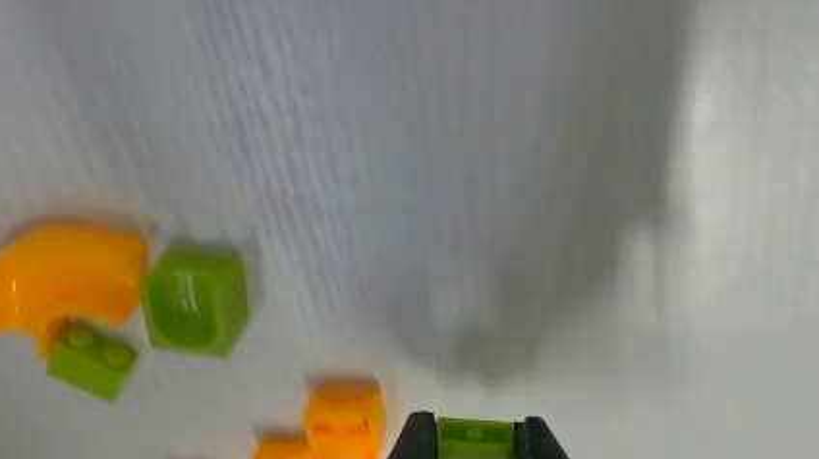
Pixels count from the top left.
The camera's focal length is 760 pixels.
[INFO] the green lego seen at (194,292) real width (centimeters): 2.0
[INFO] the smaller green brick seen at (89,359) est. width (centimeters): 1.6
